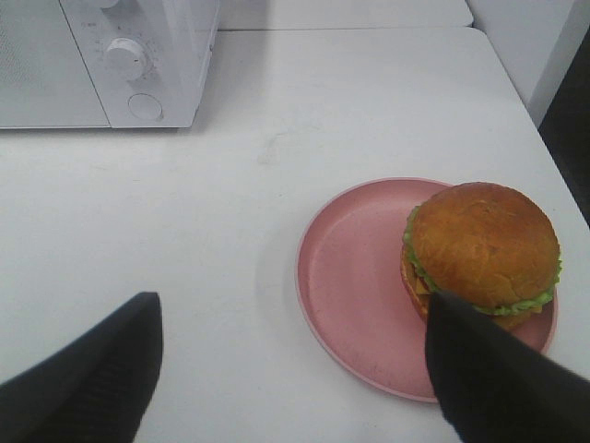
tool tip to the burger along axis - 17 centimeters
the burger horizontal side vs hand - right
